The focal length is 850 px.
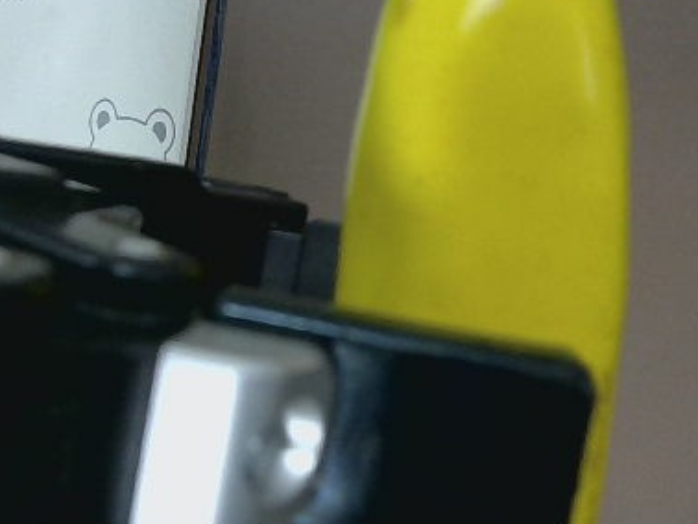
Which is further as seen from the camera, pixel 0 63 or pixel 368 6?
pixel 0 63

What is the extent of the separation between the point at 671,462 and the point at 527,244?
0.345 meters

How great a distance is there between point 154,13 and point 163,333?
1.902 ft

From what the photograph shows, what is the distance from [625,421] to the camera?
1.388 feet

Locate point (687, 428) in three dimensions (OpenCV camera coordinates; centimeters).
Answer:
(15.8, 7.8, 40.5)

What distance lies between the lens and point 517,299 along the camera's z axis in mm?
107

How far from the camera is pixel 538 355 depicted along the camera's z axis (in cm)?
9.2

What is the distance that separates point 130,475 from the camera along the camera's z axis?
0.084 meters

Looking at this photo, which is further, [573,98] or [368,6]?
[368,6]

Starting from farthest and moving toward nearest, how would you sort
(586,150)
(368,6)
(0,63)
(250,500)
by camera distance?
(0,63)
(368,6)
(586,150)
(250,500)

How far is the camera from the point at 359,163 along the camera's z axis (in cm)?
11.4

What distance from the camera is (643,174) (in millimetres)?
411

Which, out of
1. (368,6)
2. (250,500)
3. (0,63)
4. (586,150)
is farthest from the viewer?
(0,63)

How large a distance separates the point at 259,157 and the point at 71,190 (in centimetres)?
45.8

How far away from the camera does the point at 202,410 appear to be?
0.083 m

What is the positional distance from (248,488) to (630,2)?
388mm

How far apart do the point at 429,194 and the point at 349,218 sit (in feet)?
0.045

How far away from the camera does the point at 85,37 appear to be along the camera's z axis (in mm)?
673

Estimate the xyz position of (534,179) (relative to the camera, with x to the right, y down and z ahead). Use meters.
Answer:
(0.023, -0.010, 0.105)

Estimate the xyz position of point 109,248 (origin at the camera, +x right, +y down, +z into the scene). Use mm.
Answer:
(-26, -2, 92)

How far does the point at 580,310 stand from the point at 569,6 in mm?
38

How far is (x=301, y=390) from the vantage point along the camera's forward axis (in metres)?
0.086

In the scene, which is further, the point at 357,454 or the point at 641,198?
the point at 641,198
